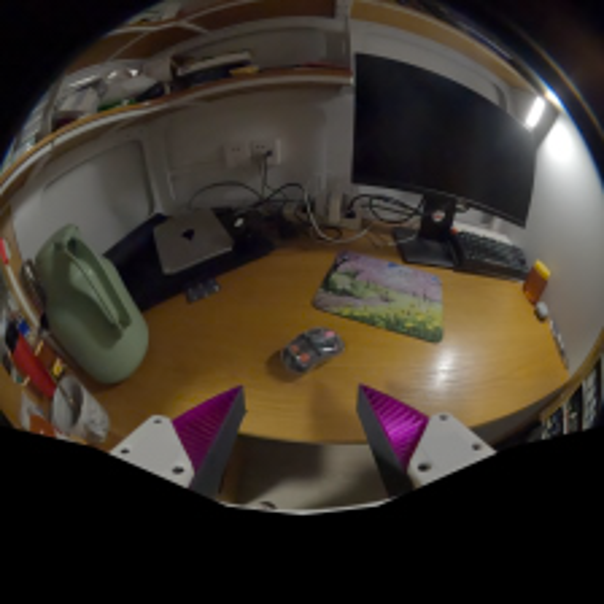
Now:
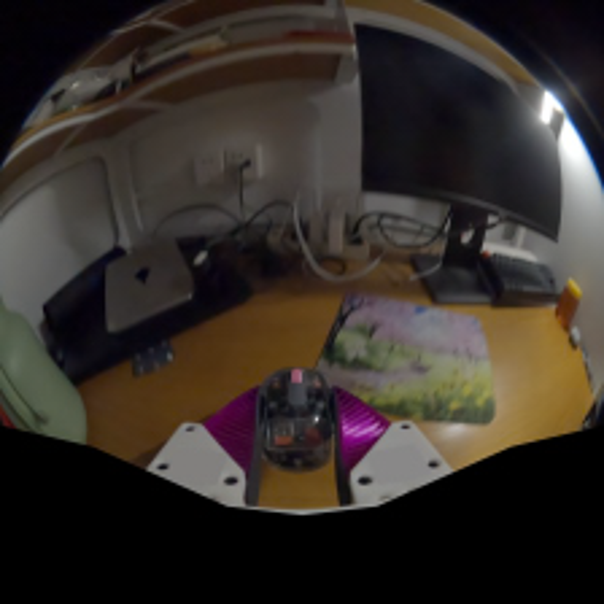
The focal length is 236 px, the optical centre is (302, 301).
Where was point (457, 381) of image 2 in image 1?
[412, 311]
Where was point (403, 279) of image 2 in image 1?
[383, 244]
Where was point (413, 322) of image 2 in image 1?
[386, 272]
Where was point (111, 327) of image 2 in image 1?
[167, 271]
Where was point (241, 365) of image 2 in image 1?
[268, 291]
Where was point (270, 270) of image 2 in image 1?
[286, 234]
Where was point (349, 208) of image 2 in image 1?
[345, 190]
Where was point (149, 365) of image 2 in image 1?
[200, 295]
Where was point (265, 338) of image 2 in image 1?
[283, 276]
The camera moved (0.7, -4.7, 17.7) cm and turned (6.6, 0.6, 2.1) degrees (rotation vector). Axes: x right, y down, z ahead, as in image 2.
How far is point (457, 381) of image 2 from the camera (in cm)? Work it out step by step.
Match in image 1: (412, 311)
Lens distortion: too large to triangulate
Estimated depth ≈ 25.5 cm
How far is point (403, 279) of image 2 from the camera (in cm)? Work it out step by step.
Match in image 1: (383, 244)
Lens distortion: too large to triangulate
Estimated depth ≈ 45.5 cm
